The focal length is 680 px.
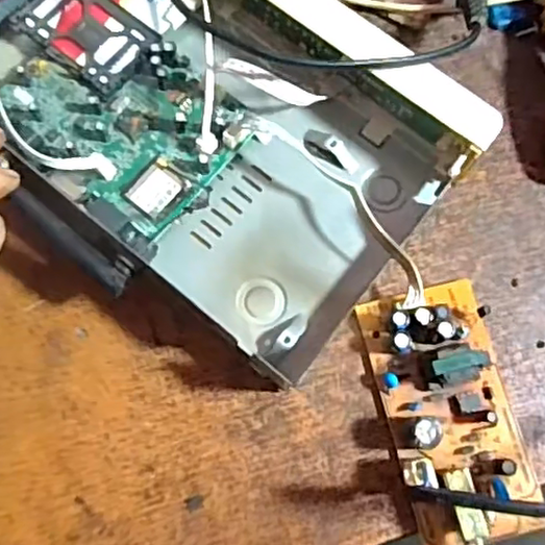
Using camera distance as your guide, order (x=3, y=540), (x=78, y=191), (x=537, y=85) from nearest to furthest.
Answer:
(x=3, y=540) < (x=78, y=191) < (x=537, y=85)

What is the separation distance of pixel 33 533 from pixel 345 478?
0.125m

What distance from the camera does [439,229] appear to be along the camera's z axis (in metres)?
0.308

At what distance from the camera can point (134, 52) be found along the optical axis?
1.034 ft

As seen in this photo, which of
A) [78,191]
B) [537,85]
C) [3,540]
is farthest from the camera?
[537,85]

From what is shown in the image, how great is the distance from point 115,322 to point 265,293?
0.066 meters

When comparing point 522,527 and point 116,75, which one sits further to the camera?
point 116,75

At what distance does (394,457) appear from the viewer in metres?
0.280

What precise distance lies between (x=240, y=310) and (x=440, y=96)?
0.409ft

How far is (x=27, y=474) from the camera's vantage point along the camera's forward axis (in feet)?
0.907

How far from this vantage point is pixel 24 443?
279 millimetres

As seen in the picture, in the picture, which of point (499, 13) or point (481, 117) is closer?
point (481, 117)

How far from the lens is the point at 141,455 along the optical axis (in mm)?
280

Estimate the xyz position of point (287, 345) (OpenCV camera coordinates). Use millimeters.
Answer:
(6, 30, 283)

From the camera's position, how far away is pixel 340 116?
32.0 centimetres

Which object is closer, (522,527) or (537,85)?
(522,527)

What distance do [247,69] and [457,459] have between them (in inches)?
7.23

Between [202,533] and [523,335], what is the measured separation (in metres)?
0.157

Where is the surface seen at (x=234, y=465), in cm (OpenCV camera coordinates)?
(-1.5, 7.8, 27.9)

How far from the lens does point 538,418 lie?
11.34 inches

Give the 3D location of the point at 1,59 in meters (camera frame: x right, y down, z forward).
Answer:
(-0.130, -0.102, 0.321)

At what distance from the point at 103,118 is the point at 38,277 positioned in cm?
7.8

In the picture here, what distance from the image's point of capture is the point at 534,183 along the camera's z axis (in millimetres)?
314
